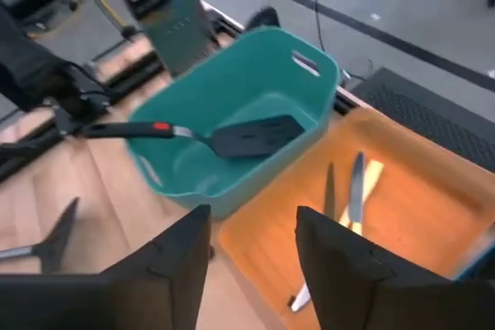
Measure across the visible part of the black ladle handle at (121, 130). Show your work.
Actual span ≈ 11.9 cm
Edges: (82, 130), (173, 130)
Span in pixels = 173 - 82 = 91 px
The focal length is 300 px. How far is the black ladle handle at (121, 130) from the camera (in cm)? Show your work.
Distance from the camera = focal length * actual span / span in pixels = 300 * 11.9 / 91 = 39.2 cm
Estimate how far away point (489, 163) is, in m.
0.52
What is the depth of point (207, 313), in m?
0.37
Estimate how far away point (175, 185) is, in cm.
47.1
